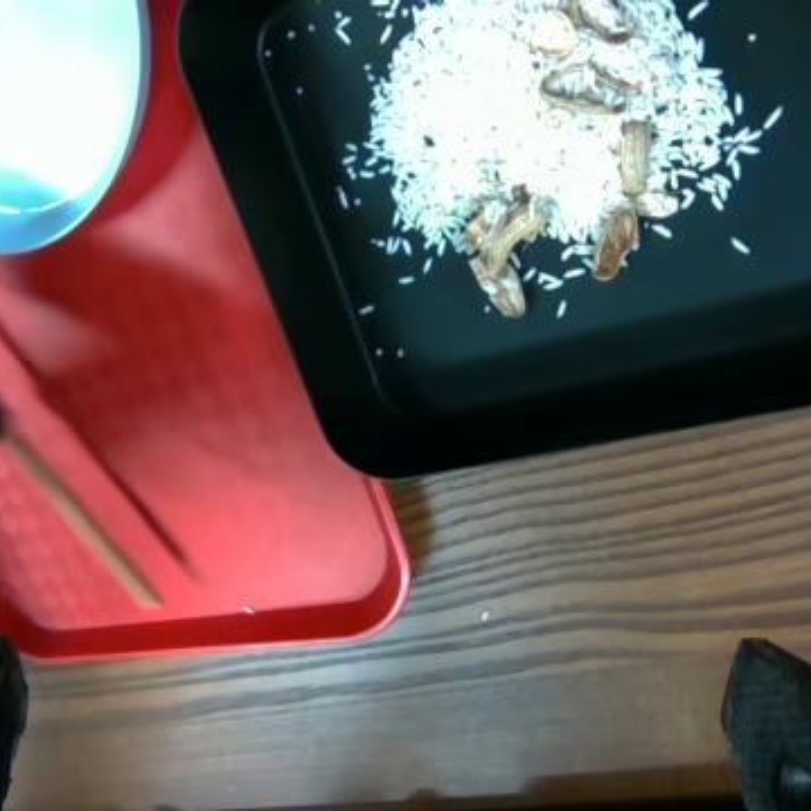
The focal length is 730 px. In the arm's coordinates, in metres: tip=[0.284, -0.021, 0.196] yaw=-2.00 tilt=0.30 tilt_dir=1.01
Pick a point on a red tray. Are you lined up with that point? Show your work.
Red tray: at (113, 330)
Going straight down, the gripper lands at: (538, 301)
Offset right in the image ≈ -0.195 m
Offset up in the image ≈ -0.030 m
Image right, in the arm's axes = (cos(yaw), sin(yaw)) = (cos(-2.00), sin(-2.00)) = (-0.416, -0.909)
Image up, in the arm's axes = (-sin(yaw), cos(yaw)) = (0.909, -0.416)
Move = offset right * image right + offset up * image up = -0.195 * (-0.416, -0.909) + (-0.030) * (0.909, -0.416) = (0.054, 0.190) m
Target = tip + move = (0.284, -0.021) + (0.054, 0.190) = (0.338, 0.169) m
Length of the move = sqrt(0.054^2 + 0.190^2) = 0.198 m
Lined up (within 0.02 m)? 0.198 >= 0.02, so no
